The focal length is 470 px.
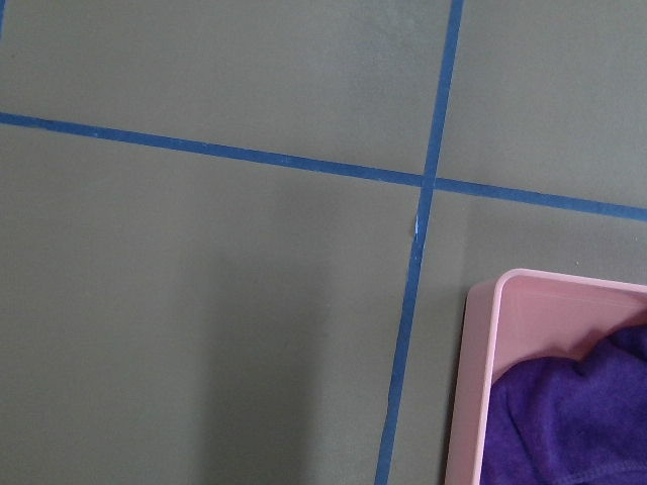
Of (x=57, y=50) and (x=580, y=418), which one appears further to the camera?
(x=57, y=50)

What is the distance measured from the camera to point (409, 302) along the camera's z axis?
38.0 cm

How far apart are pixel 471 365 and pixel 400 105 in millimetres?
215

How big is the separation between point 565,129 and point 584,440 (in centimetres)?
24.2

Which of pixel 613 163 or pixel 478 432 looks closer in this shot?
pixel 478 432

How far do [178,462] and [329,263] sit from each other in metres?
0.202

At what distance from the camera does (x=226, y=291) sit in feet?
1.276

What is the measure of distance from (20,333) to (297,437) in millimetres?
250

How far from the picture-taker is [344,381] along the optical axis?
0.378m

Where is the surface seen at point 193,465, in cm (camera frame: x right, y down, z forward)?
(-10.6, 18.2, 37.8)

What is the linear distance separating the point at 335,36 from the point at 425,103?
9.7cm

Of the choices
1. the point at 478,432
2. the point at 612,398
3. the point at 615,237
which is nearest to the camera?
the point at 478,432

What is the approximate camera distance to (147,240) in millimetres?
396

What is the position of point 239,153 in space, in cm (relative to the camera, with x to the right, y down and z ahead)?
(-7.3, -7.5, 39.8)

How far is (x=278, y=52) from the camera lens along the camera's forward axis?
0.404m

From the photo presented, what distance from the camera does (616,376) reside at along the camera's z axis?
0.347 meters

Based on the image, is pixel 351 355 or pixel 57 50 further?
pixel 57 50

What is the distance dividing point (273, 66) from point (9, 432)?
381 millimetres

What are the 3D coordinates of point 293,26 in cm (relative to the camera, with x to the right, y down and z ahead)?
(-2.7, -18.6, 40.5)

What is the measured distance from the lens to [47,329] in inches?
15.52

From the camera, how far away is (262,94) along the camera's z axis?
1.317 ft

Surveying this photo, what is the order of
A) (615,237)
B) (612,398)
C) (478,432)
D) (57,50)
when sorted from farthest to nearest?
(57,50)
(615,237)
(612,398)
(478,432)

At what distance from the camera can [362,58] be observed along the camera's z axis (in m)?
0.399
